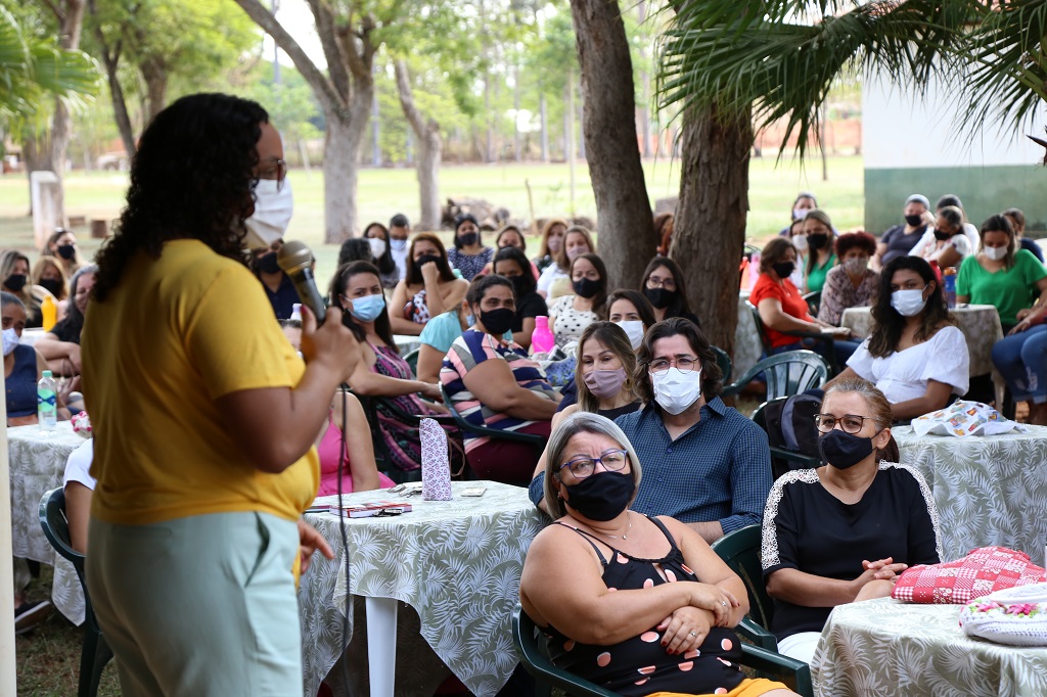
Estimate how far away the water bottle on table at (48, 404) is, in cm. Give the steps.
Edges: (46, 369), (47, 431)
Physical span ~ 33.5 cm
Apparent span = sqrt((47 - 46)**2 + (431 - 369)**2) = 62 px
Focal length ~ 1230 px
Distance from the camera = focal length * physical span / apparent span = 1230 * 33.5 / 62 = 664.6 cm
